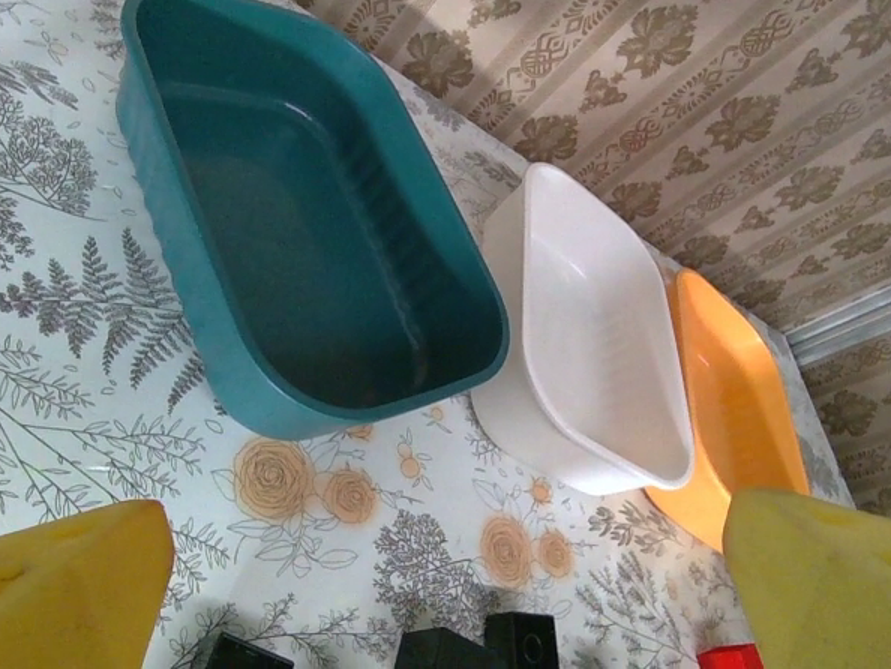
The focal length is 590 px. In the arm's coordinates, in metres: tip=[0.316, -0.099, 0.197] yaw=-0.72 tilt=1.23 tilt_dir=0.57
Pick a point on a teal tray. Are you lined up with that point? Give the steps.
Teal tray: at (335, 287)
Where the gripper would land, going straight down: (127, 662)
Offset right in the picture ≈ 0.053 m
Offset up in the picture ≈ 0.196 m
Picture right, in the arm's axes = (cos(yaw), sin(yaw)) = (cos(-0.72), sin(-0.72)) = (0.752, -0.659)
Picture up, in the arm's axes = (-sin(yaw), cos(yaw)) = (0.659, 0.752)
Move = offset right × picture right + offset up × picture up = 0.053 × (0.752, -0.659) + 0.196 × (0.659, 0.752) = (0.169, 0.112) m
Goal = tip + move = (0.316, -0.099) + (0.169, 0.112) = (0.485, 0.013) m
Distance to move = √(0.169² + 0.112²) = 0.203 m
Lined up (within 0.02 m)? 0.203 ≥ 0.02, so no
